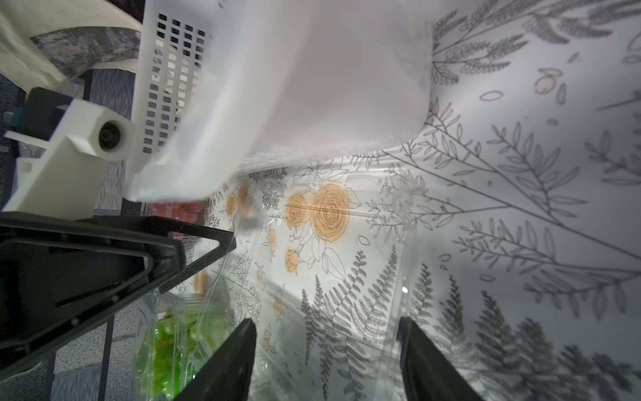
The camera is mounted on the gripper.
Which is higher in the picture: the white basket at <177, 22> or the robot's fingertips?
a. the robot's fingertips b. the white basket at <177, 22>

b

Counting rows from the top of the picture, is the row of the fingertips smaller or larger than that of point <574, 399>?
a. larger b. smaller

b

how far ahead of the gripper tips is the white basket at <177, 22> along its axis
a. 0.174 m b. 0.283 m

b

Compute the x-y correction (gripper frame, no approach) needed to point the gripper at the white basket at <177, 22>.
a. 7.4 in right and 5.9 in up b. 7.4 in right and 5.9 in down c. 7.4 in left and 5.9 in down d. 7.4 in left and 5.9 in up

d

